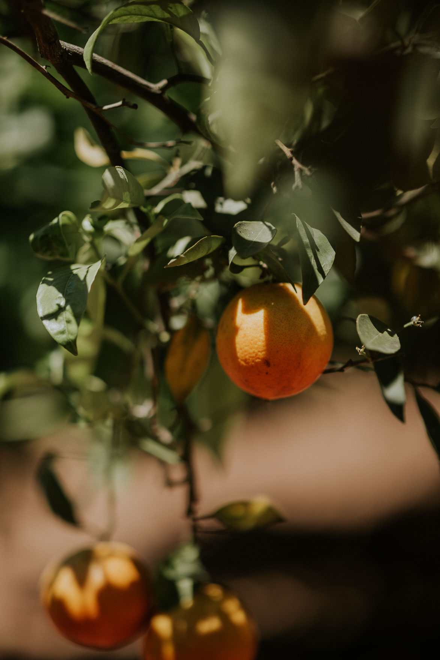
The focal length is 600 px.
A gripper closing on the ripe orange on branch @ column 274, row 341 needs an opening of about 7 cm.
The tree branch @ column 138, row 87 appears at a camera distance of 38 cm.
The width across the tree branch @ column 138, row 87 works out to 1 cm.
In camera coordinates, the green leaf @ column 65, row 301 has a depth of 33 cm.
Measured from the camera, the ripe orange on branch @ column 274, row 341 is 36 cm away.
